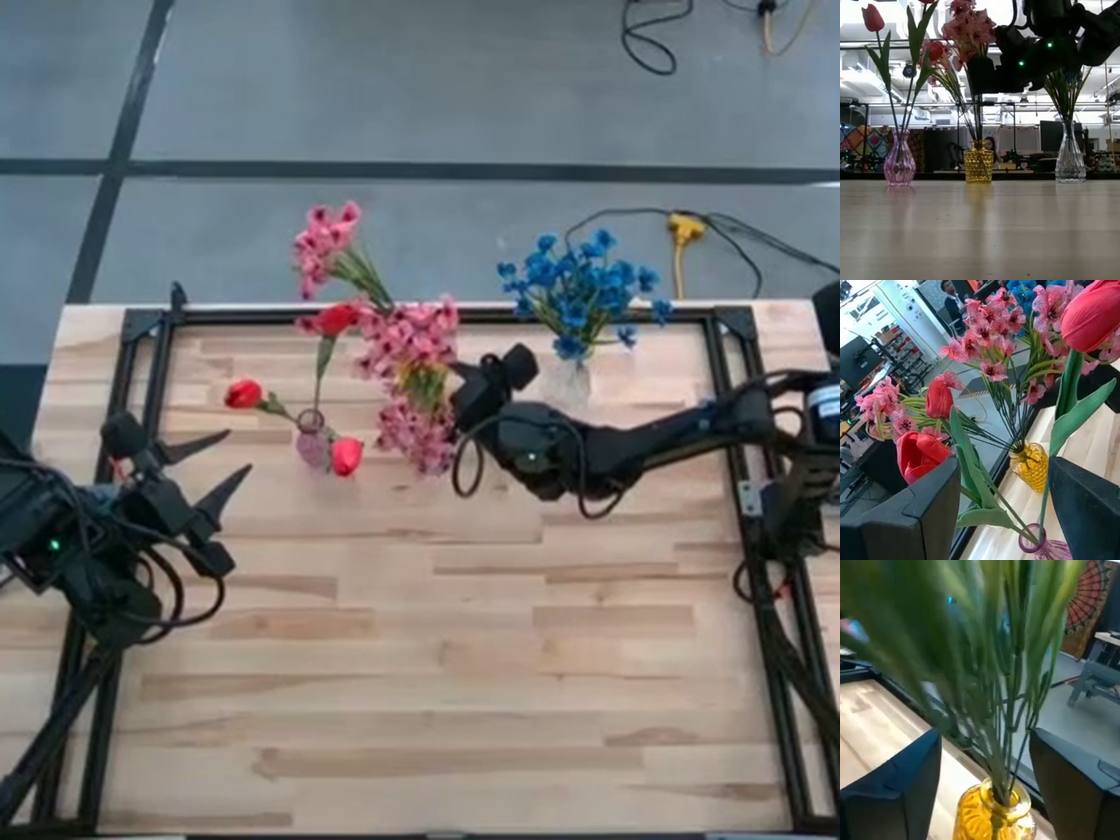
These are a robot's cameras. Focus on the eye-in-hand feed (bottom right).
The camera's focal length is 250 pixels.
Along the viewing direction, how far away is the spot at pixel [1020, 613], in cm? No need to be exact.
10 cm
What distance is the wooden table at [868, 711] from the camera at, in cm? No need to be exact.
43 cm
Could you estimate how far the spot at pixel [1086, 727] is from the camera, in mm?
2422 mm
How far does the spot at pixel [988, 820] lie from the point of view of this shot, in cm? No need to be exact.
21 cm
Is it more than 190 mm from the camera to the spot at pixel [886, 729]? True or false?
true
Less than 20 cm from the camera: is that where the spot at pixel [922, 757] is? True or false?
true
